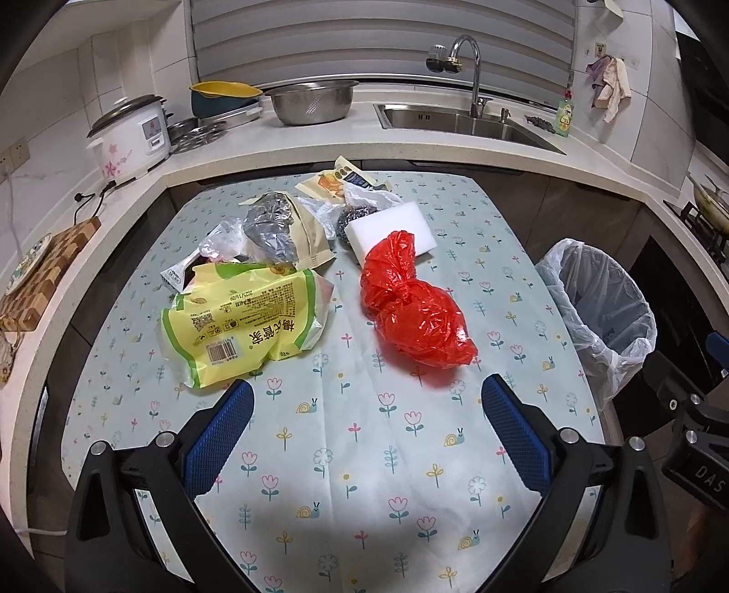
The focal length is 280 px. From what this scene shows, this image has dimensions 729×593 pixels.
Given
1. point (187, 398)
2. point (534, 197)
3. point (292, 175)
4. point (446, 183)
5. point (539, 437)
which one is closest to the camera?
point (539, 437)

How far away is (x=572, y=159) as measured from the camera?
23.46 inches

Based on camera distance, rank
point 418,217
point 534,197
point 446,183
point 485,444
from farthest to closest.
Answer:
1. point 534,197
2. point 446,183
3. point 418,217
4. point 485,444

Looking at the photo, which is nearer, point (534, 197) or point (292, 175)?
point (292, 175)

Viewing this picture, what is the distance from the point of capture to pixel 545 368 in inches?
9.92

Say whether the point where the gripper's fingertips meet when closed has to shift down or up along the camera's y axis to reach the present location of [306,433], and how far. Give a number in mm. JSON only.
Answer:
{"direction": "down", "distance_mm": 86}

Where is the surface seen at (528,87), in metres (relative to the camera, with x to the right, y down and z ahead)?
(0.734, -0.941, 0.839)

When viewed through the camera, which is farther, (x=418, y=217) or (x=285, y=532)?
(x=418, y=217)

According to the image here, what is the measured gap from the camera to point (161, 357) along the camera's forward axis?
0.893ft

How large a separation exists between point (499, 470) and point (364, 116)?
2.898ft

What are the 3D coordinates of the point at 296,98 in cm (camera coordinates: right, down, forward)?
(-18.3, -52.2, 59.4)

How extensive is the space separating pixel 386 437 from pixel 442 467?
0.184 feet

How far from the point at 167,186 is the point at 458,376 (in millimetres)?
753

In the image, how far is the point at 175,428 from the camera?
21.6 centimetres

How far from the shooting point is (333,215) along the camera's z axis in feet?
1.236

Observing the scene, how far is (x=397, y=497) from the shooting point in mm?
183

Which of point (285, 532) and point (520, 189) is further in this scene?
point (520, 189)

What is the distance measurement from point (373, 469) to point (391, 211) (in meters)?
0.287

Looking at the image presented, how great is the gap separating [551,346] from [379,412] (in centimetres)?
21.1

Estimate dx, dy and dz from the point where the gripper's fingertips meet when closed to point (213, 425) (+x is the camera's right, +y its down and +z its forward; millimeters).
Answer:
(-50, 8, -55)

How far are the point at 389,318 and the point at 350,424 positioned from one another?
100 mm

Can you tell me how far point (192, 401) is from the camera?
9.39 inches

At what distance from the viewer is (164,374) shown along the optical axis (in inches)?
10.12

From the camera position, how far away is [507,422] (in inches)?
3.32

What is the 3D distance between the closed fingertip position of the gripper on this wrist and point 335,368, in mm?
144

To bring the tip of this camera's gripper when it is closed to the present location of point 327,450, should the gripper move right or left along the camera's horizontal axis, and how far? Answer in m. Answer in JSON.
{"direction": "left", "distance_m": 0.032}

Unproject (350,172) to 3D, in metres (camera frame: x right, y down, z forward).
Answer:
(-0.028, -0.232, 0.491)
